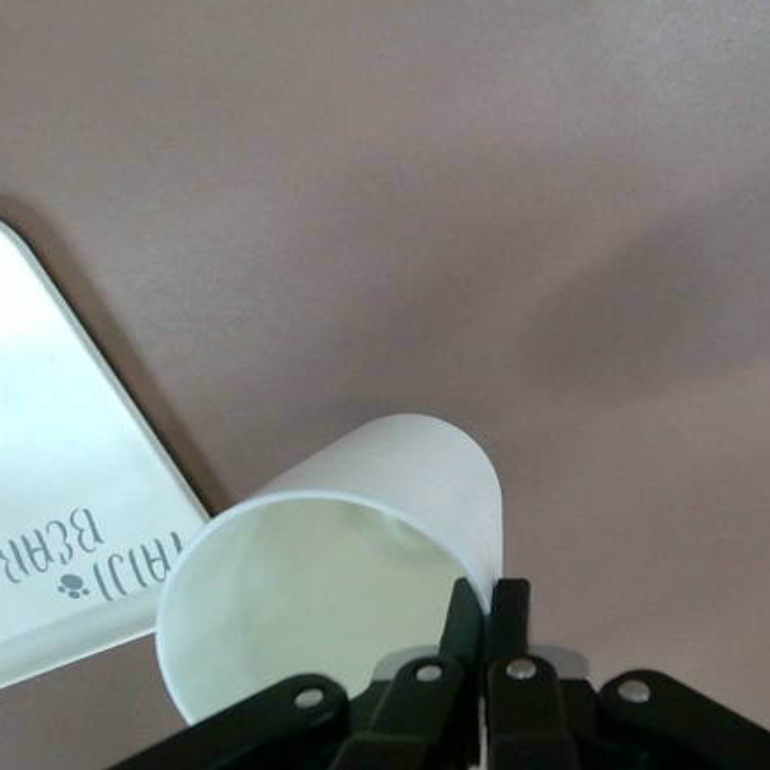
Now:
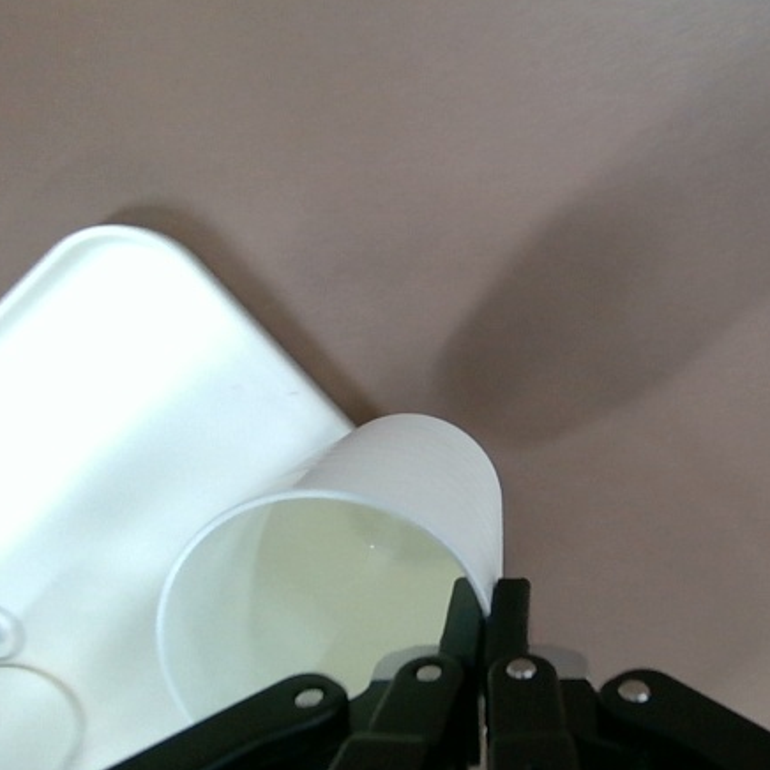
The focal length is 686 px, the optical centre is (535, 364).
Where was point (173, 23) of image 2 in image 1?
[42, 53]
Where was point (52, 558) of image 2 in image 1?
out of view
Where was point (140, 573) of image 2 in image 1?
out of view
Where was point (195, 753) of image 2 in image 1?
on the gripper
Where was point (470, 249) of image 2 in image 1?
[263, 301]
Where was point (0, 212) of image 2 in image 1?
out of view
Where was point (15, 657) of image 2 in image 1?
out of view
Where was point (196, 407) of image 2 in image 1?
[8, 365]
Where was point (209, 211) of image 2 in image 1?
[48, 211]
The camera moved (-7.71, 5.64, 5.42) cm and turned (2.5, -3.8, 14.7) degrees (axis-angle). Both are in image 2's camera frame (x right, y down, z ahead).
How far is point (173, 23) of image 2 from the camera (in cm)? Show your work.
Match in image 1: (42, 53)
Lens distortion: small
Without the rotation = (42, 53) rotated by (-2.5, 3.8, -14.7) degrees = (60, 222)
Disparity in y = 222 - 23 = 199 px
Pixels from centre = 222 - 364 = -142 px
Depth = (focal length * move down - pixels from centre * move ahead) / disparity = (686 * 5.64 - (-142) * 5.42) / 199 = (3869.04 - (-769.64)) / 199 = 4638.68 / 199 = 23.3 cm
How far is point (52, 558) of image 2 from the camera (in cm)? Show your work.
Match in image 1: out of view, so can't triangulate
Depth ≈ 29.2 cm
